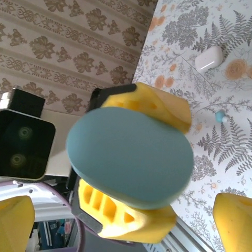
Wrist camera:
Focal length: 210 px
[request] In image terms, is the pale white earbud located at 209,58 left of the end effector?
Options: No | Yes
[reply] No
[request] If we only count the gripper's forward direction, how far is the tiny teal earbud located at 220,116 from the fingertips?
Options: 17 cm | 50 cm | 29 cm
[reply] 29 cm
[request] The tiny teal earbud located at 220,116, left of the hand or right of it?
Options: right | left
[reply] right
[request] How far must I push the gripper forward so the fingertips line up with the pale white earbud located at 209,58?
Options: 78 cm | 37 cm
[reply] 37 cm
